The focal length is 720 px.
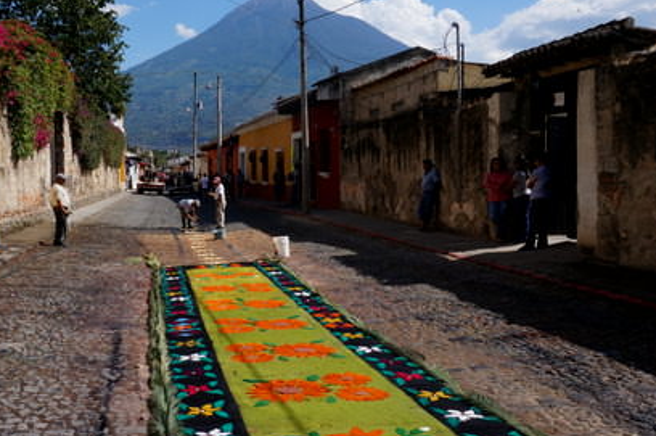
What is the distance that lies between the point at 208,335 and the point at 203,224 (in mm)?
13330

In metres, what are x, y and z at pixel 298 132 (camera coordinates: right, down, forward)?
(-1.17, -3.27, 27.51)

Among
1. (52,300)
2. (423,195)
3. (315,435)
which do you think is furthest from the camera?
(423,195)

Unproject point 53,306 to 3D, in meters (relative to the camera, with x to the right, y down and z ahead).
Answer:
(-2.90, 0.94, 7.31)

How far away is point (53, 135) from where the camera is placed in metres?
22.7

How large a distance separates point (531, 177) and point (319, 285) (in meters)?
4.52

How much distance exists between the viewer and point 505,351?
5.91 metres

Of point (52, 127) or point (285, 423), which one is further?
point (52, 127)

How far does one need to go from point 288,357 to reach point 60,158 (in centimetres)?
2052

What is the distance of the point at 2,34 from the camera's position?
50.8 ft

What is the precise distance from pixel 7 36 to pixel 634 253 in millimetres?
13630

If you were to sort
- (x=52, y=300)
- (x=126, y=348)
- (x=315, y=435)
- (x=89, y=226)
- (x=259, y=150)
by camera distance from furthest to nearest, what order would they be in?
(x=259, y=150), (x=89, y=226), (x=52, y=300), (x=126, y=348), (x=315, y=435)

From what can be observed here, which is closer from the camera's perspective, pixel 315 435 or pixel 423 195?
pixel 315 435

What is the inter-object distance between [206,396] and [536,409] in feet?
6.56

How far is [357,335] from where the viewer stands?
6272 millimetres

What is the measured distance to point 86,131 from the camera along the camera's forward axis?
28944 mm

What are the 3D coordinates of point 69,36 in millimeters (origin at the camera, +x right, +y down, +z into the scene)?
(-12932, -9144, 34461)

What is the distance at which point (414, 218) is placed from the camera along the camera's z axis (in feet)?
56.8

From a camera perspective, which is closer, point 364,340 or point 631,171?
point 364,340

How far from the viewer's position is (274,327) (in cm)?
661

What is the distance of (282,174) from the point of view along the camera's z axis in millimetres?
30215

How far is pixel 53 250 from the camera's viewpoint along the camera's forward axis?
40.9 feet

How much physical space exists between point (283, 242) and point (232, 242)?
314 cm
